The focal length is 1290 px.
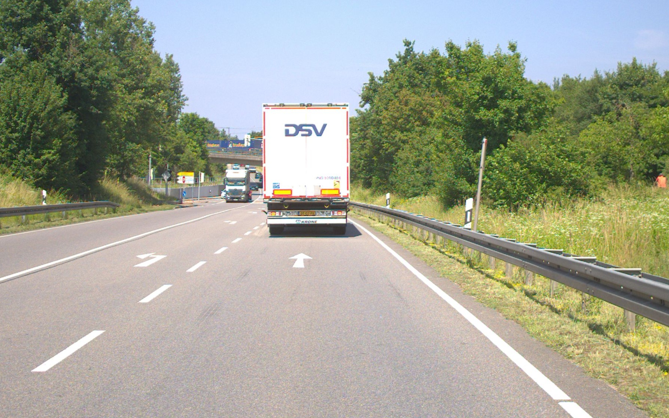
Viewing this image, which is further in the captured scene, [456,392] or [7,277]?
[7,277]

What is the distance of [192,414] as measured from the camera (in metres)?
8.63

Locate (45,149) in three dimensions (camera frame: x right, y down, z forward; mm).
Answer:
(-15195, -3135, 67652)

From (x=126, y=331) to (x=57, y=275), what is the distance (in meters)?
8.39

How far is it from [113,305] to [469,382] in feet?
23.5

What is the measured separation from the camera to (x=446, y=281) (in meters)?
20.2

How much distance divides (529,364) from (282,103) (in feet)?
88.4

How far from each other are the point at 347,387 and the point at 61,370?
2.52 metres

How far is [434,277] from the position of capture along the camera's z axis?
20861 millimetres

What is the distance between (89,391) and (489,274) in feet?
41.3

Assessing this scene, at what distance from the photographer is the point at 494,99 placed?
54208 millimetres

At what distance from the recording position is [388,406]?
8741 millimetres

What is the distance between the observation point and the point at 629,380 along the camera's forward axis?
9713 mm

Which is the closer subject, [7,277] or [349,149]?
[7,277]

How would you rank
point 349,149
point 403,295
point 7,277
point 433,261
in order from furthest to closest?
point 349,149, point 433,261, point 7,277, point 403,295

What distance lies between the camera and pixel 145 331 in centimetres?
1321

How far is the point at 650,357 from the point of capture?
1070 cm

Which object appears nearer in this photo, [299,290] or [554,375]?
[554,375]

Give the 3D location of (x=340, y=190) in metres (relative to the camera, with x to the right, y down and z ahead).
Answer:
(0.17, -0.52, 37.27)

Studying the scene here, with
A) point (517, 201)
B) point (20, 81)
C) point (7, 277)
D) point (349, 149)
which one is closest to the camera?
point (7, 277)

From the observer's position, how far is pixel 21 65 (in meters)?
71.3

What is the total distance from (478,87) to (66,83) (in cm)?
2719

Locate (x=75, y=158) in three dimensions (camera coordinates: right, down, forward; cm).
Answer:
(-1427, -279, 7097)
